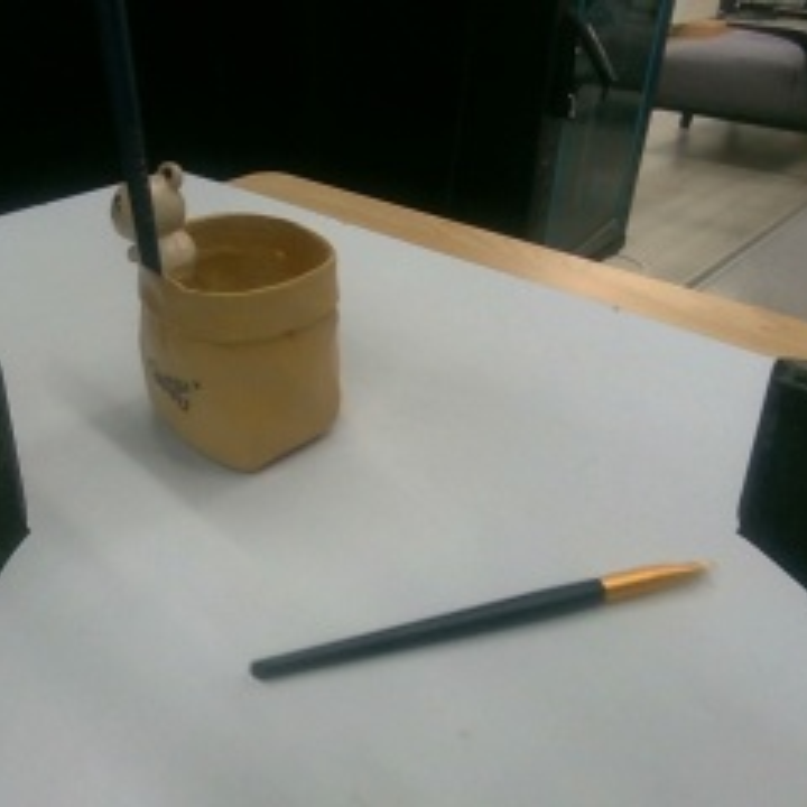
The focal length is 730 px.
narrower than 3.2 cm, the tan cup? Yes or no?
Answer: no
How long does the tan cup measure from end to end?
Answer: about 10.4 cm
